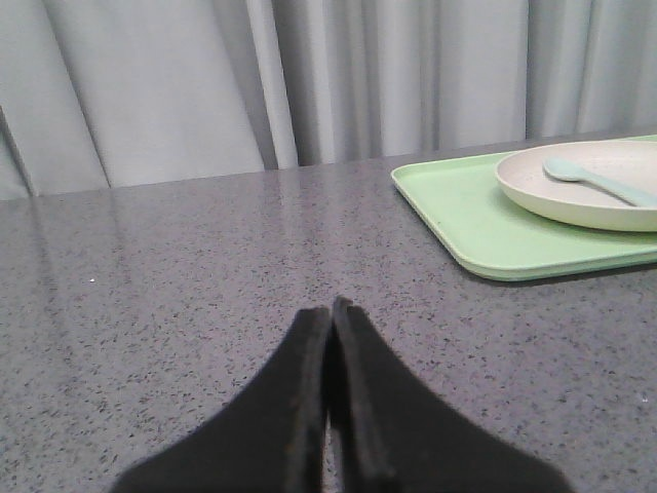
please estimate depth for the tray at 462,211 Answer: 44.5 cm.
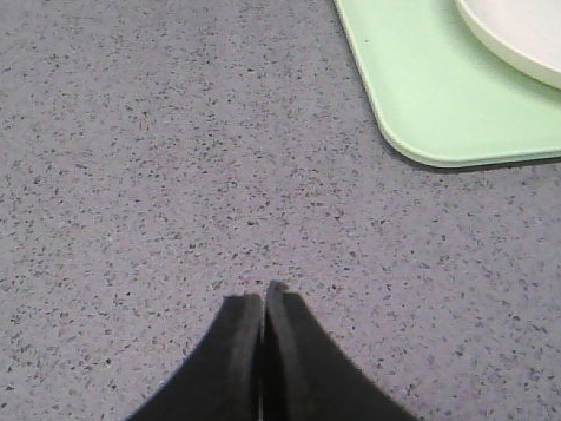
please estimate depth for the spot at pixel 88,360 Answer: 24.7 cm.
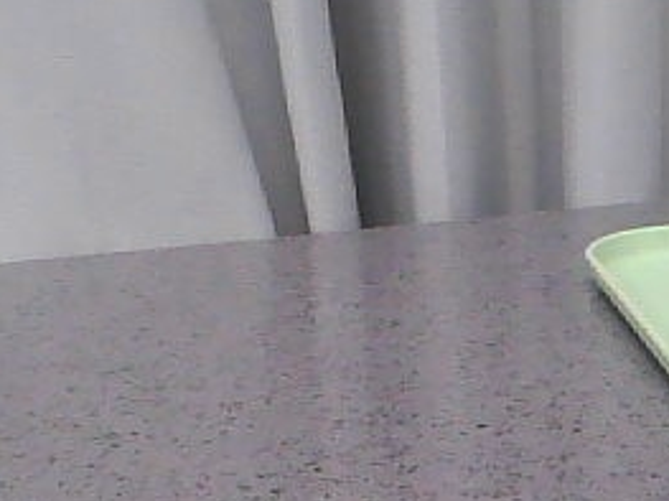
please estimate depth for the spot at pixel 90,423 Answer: 44.0 cm.
